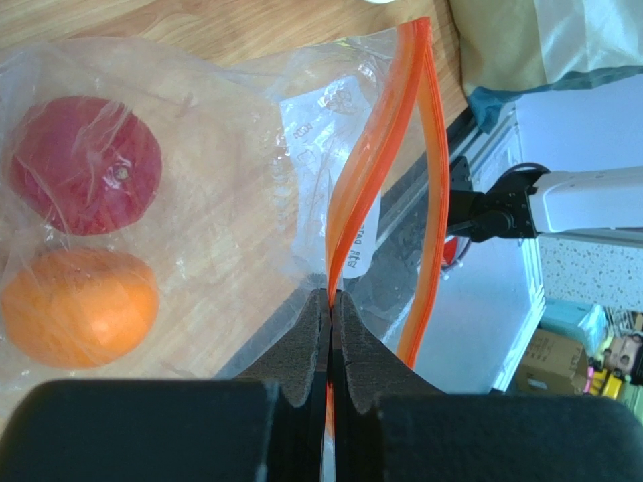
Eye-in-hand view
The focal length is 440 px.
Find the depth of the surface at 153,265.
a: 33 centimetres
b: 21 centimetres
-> a
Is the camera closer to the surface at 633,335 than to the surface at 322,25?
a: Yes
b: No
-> b
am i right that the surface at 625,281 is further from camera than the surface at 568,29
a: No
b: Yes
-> b
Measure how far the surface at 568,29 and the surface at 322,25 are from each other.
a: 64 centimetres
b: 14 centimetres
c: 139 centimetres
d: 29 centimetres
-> d
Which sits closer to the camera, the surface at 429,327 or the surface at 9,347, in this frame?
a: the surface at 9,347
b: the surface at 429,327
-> a
